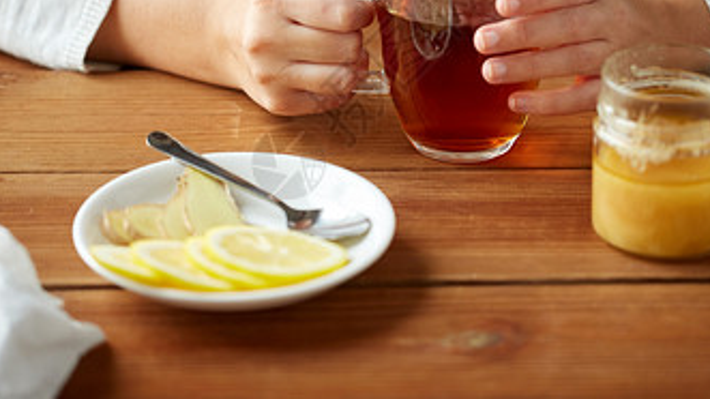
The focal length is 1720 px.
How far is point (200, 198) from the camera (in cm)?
80.4
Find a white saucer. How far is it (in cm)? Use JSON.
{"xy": [258, 213], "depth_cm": 81.9}
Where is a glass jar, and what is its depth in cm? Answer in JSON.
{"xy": [670, 153], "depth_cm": 76.2}
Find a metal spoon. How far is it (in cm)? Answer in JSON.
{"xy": [292, 215], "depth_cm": 80.5}
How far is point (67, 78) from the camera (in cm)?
98.5
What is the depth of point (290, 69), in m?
0.904
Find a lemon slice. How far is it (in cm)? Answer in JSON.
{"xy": [273, 254], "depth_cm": 75.0}
